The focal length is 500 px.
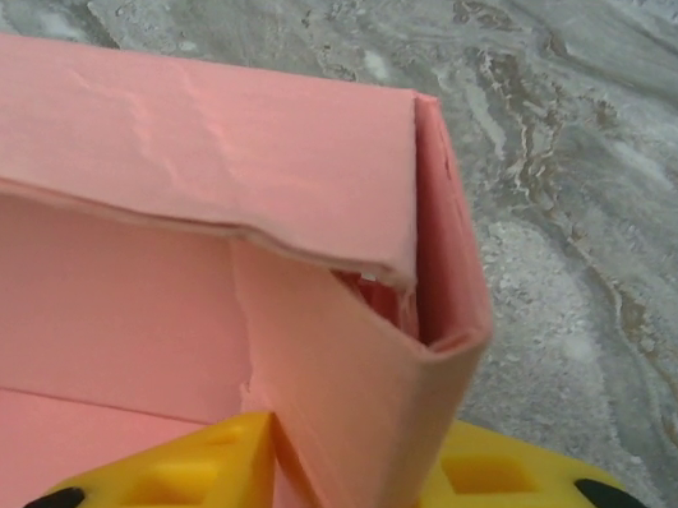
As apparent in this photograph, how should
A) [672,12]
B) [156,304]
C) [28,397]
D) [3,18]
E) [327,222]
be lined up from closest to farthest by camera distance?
[327,222] → [156,304] → [28,397] → [3,18] → [672,12]

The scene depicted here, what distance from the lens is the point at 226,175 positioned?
5.8cm

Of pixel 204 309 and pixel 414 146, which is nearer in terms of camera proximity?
pixel 414 146

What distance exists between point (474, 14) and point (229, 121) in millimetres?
356

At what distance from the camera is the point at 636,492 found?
0.512 ft

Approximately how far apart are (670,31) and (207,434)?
45.2cm

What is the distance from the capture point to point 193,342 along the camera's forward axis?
0.12 metres

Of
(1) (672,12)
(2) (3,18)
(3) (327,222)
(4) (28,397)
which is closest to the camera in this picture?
(3) (327,222)

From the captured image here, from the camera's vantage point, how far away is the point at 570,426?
0.17 meters

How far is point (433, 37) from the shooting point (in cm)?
33.3

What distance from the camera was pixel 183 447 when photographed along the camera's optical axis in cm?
7.6

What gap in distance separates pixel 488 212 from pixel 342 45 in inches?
6.16

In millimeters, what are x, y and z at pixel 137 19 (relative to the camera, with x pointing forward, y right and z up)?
(308, -129, 149)

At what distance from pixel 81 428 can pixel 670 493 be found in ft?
0.58

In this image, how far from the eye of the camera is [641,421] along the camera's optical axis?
17.1 cm

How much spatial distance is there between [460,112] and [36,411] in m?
0.24

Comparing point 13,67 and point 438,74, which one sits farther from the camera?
point 438,74

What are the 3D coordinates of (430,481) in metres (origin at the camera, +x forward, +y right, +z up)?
(0.065, 0.012, -0.029)

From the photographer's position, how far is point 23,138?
0.06 metres

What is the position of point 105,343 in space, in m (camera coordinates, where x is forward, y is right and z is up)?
(0.120, -0.057, -0.022)

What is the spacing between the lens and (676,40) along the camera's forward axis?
0.37m

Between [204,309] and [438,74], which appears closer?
[204,309]
